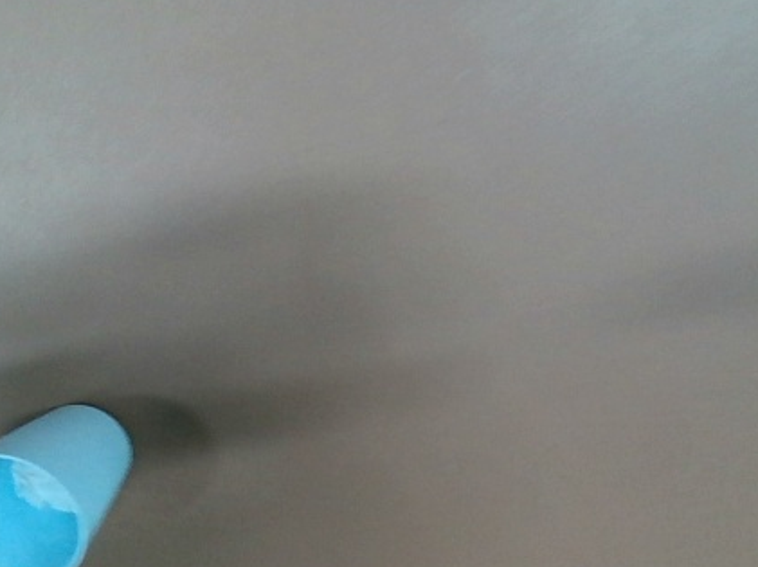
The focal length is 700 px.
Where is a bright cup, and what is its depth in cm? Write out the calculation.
Position in the image: (20, 506)
Edges: (4, 435), (78, 565)
Apparent size = sqrt((78 - 4)**2 + (565 - 435)**2) = 150 px
Real size ~ 7.3 cm
Depth = focal length * real size / apparent size = 700 * 7.3 / 150 = 34.1 cm
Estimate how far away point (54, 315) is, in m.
0.386
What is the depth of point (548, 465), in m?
0.400
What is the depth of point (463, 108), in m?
0.340
